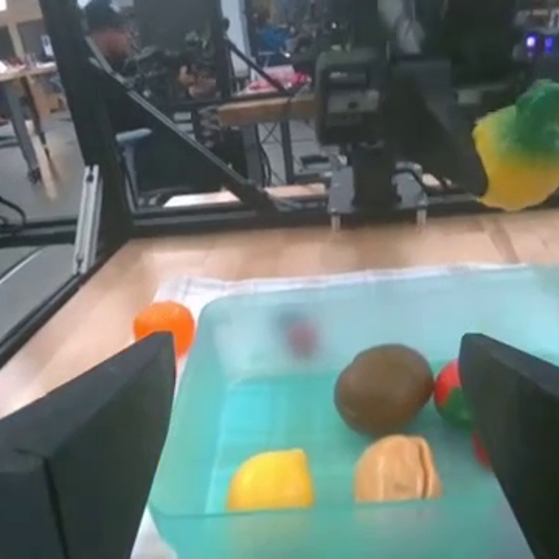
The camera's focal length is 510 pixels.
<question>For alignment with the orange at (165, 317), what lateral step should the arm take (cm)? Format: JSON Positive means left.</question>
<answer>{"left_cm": 10.3}</answer>
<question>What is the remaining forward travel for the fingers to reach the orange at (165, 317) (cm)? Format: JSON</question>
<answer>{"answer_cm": 28.4}</answer>
